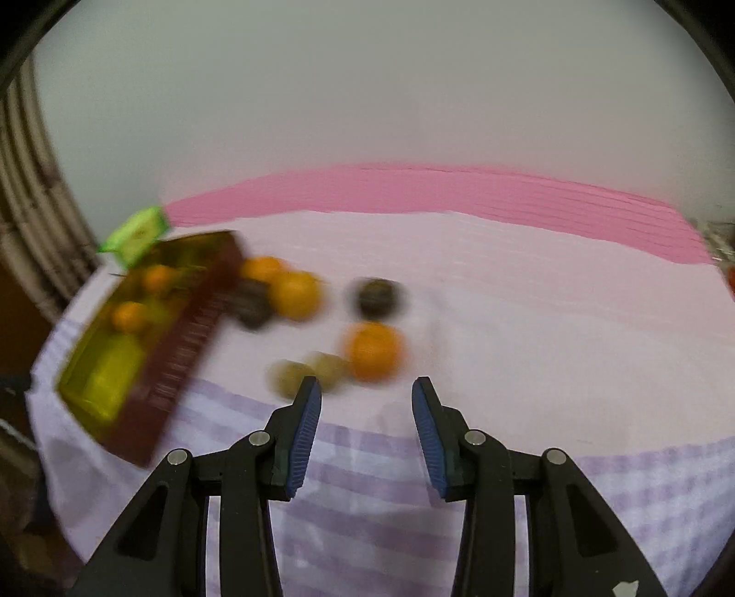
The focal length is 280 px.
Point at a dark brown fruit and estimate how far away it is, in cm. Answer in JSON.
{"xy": [379, 297], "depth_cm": 20.7}
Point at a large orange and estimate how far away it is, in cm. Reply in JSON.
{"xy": [264, 268], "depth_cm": 24.0}
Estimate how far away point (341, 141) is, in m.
0.411
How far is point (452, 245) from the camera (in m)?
0.263
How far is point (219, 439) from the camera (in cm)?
16.4
